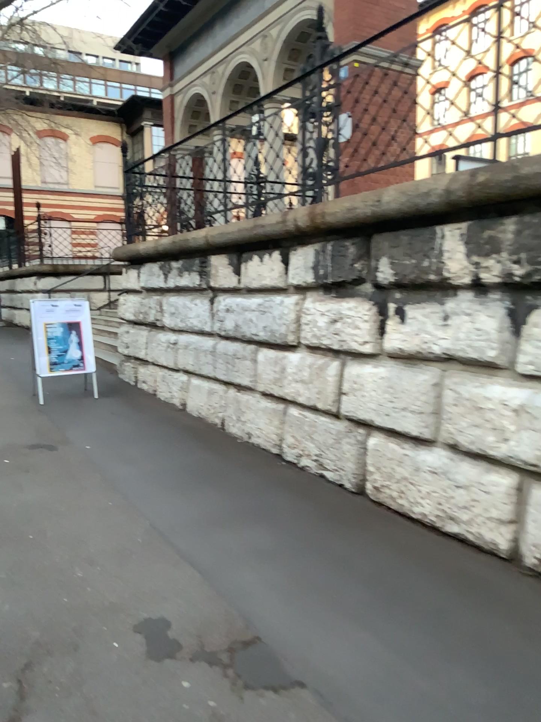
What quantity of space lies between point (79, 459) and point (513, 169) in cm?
360

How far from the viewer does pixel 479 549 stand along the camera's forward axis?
3143 mm

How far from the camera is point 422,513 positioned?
340 cm

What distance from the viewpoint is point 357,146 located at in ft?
13.6

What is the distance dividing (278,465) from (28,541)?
1961 mm

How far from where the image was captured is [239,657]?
2316mm

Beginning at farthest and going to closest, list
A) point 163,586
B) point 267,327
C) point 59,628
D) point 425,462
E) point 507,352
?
point 267,327 > point 425,462 > point 507,352 > point 163,586 > point 59,628

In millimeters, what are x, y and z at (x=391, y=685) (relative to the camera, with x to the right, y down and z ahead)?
(437, 1187, 2137)

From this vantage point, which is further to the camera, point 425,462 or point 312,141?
point 312,141

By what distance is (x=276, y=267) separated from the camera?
4836mm

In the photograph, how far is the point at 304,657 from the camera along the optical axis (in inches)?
90.5

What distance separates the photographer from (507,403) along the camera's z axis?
297 cm

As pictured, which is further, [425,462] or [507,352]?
[425,462]

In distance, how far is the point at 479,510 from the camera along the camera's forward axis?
10.2ft

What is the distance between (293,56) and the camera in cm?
468

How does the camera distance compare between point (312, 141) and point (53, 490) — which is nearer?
point (53, 490)

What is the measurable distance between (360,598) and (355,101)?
3.18m

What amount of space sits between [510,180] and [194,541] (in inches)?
96.9

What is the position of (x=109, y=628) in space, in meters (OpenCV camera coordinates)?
(-0.66, 1.15, 2.49)

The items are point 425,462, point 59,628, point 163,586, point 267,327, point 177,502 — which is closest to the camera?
point 59,628

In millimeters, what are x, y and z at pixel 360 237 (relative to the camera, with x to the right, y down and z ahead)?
(604, -767, 3953)

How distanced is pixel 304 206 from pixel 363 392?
1497 millimetres

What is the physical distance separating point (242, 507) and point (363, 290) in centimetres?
160
